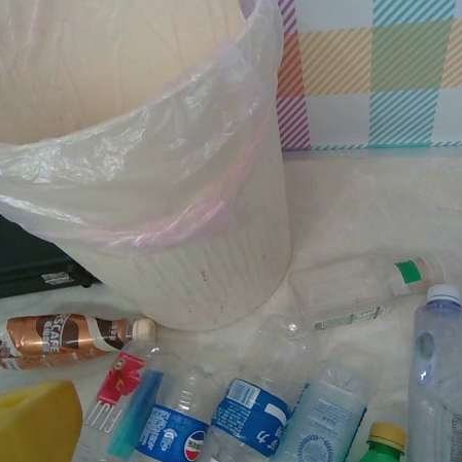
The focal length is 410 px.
### robot gripper, avoid the yellow cap near (x=386, y=434): which vertical image direction?
up

### Based on the image, should the gripper go right or left to steer clear of the yellow cap near (x=386, y=434)?
left

